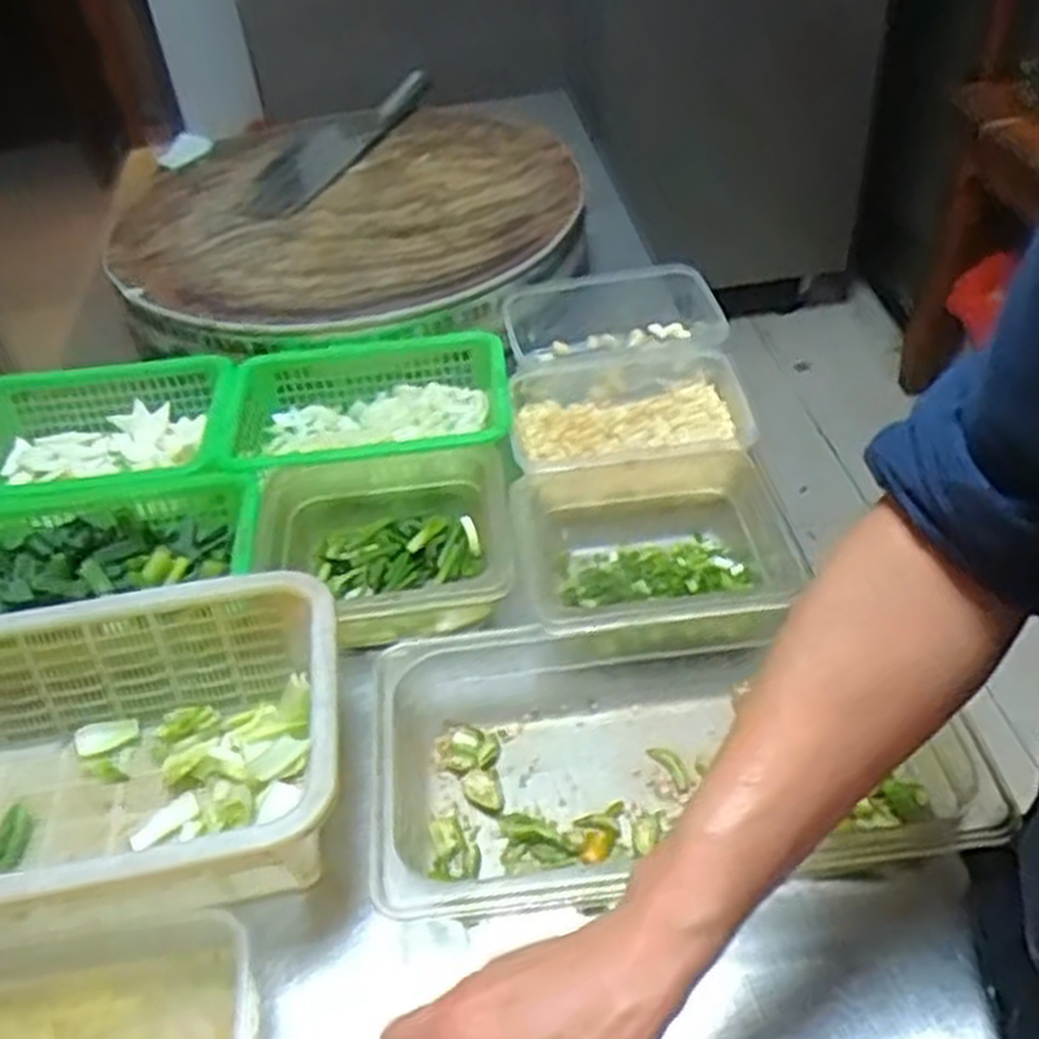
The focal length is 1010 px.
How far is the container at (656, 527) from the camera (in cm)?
67.2
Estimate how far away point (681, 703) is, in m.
0.537
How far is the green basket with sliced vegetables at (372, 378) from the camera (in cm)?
82.0
